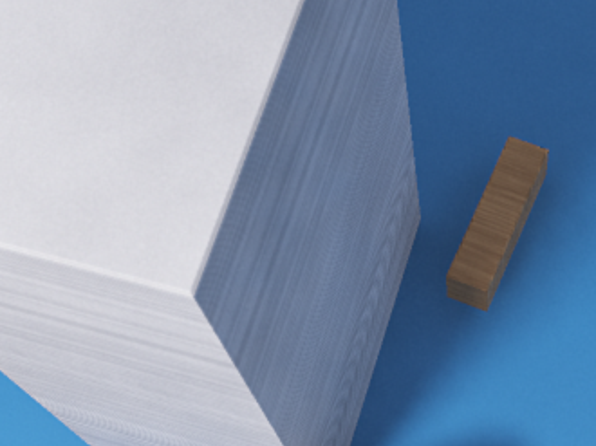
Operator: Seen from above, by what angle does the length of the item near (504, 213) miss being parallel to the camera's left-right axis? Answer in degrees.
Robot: 65
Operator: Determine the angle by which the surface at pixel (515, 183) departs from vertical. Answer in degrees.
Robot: 90
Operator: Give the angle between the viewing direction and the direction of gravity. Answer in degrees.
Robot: 25
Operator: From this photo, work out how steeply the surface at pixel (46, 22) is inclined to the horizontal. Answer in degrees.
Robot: 0
